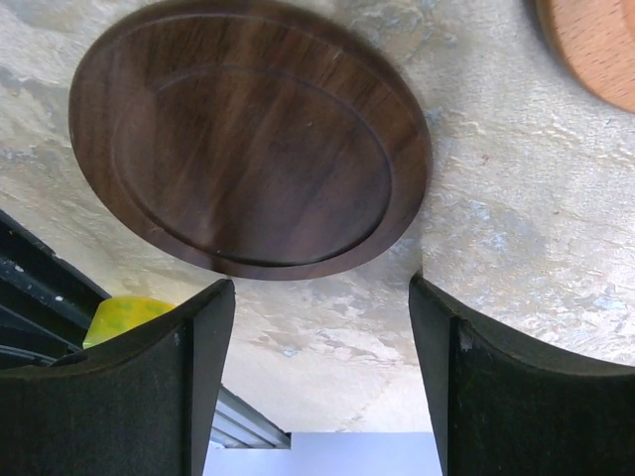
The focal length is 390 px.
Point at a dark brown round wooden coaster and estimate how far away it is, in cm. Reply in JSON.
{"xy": [243, 133], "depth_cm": 8.9}
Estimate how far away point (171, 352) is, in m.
0.09
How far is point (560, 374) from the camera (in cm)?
5.4
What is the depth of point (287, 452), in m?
0.41
